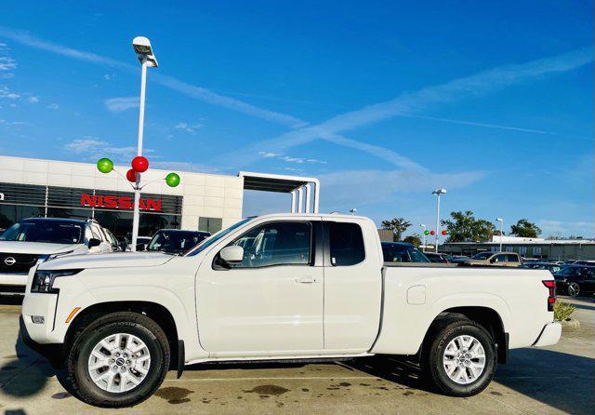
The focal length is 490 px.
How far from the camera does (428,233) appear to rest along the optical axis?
36781 mm

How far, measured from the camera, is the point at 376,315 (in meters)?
5.02

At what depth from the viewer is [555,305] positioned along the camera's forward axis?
401 inches

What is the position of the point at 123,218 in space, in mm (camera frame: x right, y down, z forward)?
(-10061, 617, 28047)

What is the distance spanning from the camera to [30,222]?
10445mm

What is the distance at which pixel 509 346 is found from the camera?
5383 millimetres

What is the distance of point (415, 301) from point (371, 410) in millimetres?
1189

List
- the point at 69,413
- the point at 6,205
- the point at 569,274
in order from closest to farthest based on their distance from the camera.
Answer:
the point at 69,413
the point at 569,274
the point at 6,205

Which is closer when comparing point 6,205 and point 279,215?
point 279,215

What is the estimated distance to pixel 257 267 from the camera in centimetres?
484

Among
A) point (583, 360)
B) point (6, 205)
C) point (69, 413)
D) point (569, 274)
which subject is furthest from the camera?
point (6, 205)

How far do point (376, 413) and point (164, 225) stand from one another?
26.1 metres

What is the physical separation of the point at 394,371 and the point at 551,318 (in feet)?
6.39

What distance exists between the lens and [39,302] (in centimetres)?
453

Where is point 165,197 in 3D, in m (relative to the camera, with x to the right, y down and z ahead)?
(-7.78, -0.58, 28.75)

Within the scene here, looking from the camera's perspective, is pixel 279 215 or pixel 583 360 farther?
pixel 583 360

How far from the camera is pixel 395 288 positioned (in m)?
5.05

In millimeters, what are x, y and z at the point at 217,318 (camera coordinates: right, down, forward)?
(-774, 1070, 4680)

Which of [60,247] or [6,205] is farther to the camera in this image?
[6,205]

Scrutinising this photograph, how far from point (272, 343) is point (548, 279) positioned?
10.5 ft

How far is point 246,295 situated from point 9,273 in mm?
6094

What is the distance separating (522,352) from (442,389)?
3465 mm

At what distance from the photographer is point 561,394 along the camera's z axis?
18.1 ft
